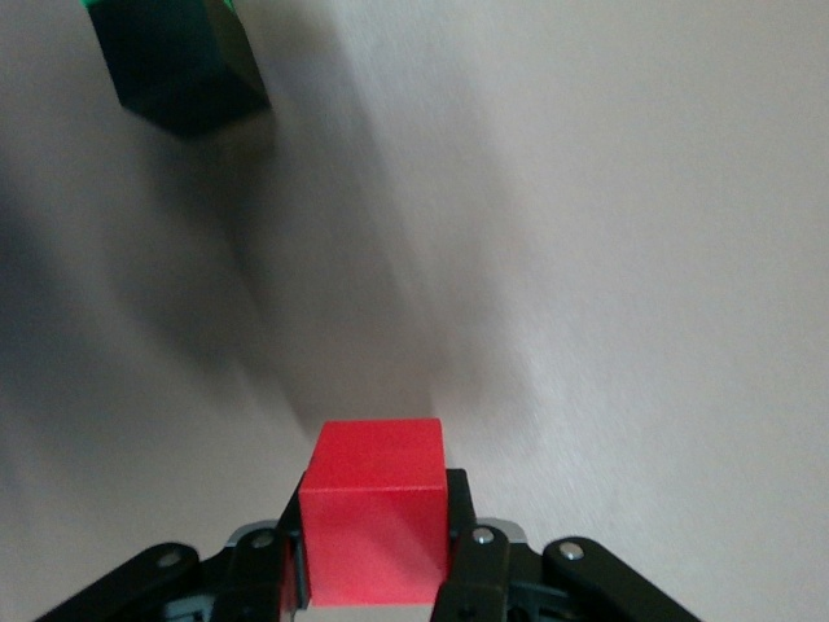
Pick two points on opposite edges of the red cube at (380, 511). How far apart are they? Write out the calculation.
Real size: about 3.4 cm
Edges: (302, 514), (447, 510)
Size in the image = sqrt((447 - 302)^2 + (514 - 510)^2) = 145 px
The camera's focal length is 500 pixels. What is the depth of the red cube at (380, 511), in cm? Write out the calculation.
Distance = focal length * real size / size in the image = 500 * 3.4 / 145 = 11.7 cm
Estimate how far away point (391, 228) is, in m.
0.18
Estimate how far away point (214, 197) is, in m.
0.19
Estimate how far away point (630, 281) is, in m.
0.18
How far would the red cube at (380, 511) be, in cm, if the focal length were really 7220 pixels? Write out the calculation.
Distance = focal length * real size / size in the image = 7220 * 3.4 / 145 = 169.3 cm
